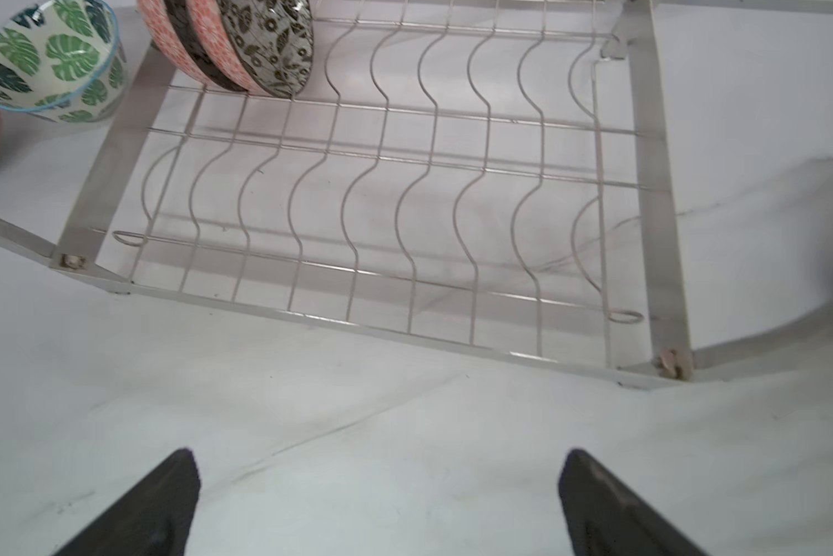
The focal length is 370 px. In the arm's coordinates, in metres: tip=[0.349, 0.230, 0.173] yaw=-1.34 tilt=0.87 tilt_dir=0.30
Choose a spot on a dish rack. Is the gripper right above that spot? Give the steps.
Dish rack: at (443, 202)
Going straight down, the gripper lands at: (399, 448)
Error right in the image ≈ 0.037 m
Error up in the image ≈ 0.161 m
Image right, in the arm's axes = (cos(yaw), sin(yaw)) = (cos(-1.34), sin(-1.34)) = (0.229, -0.973)
Image up, in the arm's axes = (-sin(yaw), cos(yaw)) = (0.973, 0.229)
Move = error right × image right + error up × image up = 0.037 × (0.229, -0.973) + 0.161 × (0.973, 0.229) = (0.165, 0.001) m
Goal = tip + move = (0.349, 0.230) + (0.165, 0.001) = (0.514, 0.231) m
Length of the move = √(0.165² + 0.001²) = 0.165 m
Lined up (within 0.02 m)? 0.165 ≥ 0.02, so no
